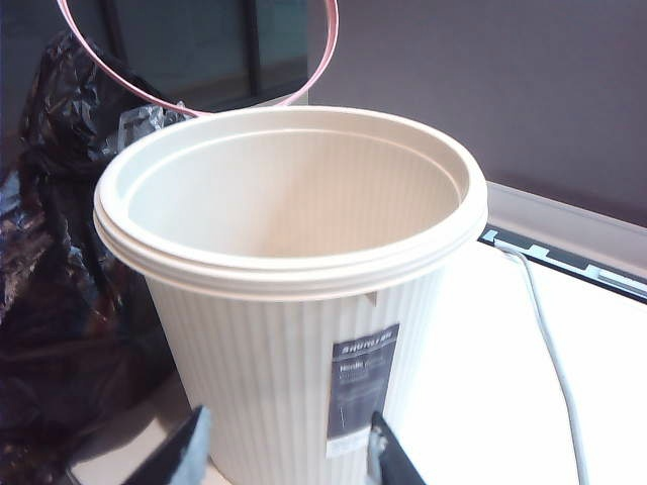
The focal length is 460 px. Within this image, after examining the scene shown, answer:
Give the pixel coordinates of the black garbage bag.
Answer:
[61, 283]

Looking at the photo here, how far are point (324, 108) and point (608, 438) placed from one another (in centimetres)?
38.9

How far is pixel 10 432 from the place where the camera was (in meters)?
0.339

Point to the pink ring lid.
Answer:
[152,98]

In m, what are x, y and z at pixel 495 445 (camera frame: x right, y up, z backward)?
(0.148, -0.181, -0.410)

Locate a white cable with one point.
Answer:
(551, 344)

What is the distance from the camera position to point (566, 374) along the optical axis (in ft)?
1.561

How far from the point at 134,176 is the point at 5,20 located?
2707 millimetres

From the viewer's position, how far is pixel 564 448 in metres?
0.408

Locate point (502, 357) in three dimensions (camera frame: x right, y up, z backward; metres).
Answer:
(0.187, -0.125, -0.496)

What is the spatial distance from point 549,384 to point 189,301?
1.276 feet

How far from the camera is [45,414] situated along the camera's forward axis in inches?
13.42

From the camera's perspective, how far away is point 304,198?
0.428 metres

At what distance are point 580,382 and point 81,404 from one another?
45.7 centimetres

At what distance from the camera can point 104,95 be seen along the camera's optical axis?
442mm

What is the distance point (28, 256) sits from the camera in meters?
0.359

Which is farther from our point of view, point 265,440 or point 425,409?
point 425,409

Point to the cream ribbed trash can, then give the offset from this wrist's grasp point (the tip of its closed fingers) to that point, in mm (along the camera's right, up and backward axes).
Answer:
[294,332], offset (-9, -11, -144)

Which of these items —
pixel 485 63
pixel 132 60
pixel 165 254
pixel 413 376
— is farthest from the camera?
pixel 132 60

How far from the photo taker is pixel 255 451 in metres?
0.323

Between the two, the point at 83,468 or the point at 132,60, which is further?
the point at 132,60
